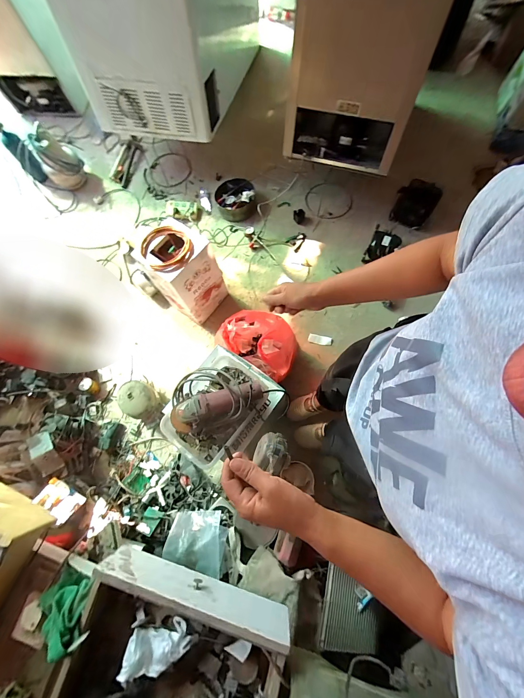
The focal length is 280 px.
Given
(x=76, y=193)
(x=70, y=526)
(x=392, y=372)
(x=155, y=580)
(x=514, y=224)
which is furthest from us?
(x=76, y=193)

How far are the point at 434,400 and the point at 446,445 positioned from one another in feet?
0.124

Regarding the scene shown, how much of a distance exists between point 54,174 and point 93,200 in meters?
0.215

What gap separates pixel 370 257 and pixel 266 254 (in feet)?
1.904

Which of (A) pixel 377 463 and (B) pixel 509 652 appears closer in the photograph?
(B) pixel 509 652

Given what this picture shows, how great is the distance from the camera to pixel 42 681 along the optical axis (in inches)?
26.79

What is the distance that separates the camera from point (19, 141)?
1576 mm

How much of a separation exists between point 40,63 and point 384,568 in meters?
2.632

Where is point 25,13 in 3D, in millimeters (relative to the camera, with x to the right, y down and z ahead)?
(-1404, -1988, 1682)

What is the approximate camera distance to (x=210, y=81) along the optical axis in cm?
133.0

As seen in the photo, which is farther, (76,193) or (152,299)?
(76,193)

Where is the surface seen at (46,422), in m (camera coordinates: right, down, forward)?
(-0.958, 0.328, 1.264)

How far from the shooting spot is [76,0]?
108.6cm

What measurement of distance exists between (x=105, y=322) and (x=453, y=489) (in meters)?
1.671

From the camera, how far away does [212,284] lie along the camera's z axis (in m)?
1.385

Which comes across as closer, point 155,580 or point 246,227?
point 155,580

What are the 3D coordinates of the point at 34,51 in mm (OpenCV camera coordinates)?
(-1262, -1651, 1575)

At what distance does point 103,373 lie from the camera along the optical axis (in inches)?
58.10

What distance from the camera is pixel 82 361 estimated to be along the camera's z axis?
1.391m

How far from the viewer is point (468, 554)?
191 millimetres

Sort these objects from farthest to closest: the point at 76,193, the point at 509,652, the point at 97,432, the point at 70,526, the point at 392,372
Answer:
the point at 76,193
the point at 97,432
the point at 70,526
the point at 392,372
the point at 509,652

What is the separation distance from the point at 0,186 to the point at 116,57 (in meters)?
1.060

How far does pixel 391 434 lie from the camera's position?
0.943 ft
